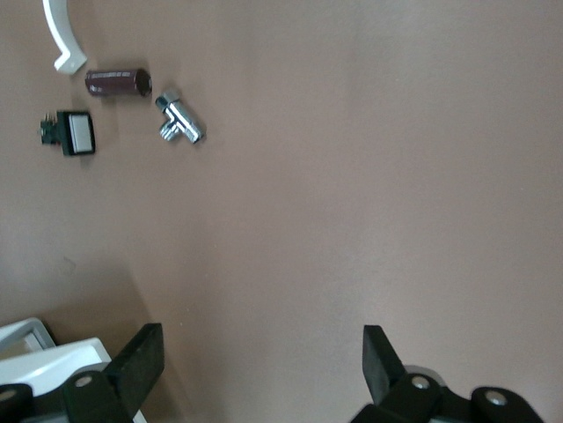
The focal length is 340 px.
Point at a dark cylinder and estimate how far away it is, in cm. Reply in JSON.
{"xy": [117, 80], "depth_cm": 35.1}
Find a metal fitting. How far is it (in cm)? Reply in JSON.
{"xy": [179, 121], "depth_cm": 36.0}
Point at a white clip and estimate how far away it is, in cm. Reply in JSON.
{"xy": [60, 36], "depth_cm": 35.4}
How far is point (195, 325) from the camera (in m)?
0.447
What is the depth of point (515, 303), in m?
0.361
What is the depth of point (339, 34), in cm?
32.4
